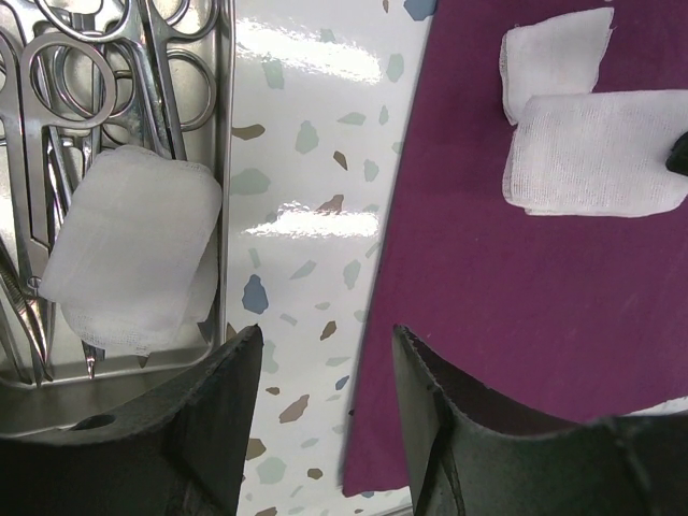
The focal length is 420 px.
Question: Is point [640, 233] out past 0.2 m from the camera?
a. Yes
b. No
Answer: a.

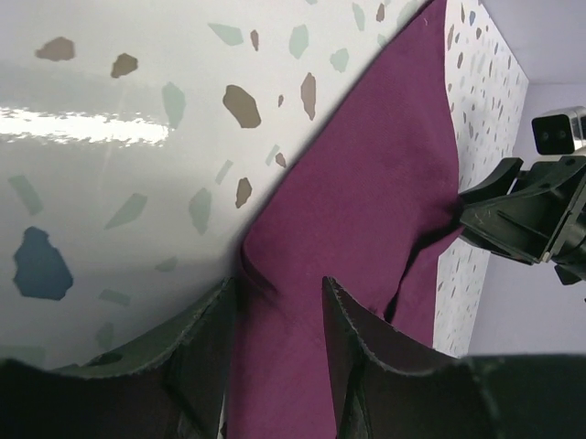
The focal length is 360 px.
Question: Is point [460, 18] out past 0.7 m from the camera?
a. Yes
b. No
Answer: b.

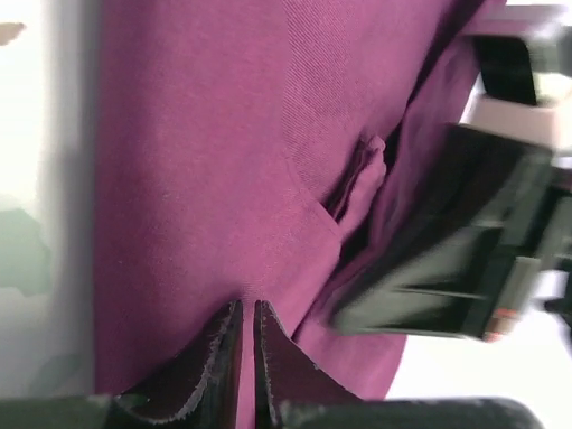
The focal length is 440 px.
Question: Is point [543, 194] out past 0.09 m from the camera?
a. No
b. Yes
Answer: b.

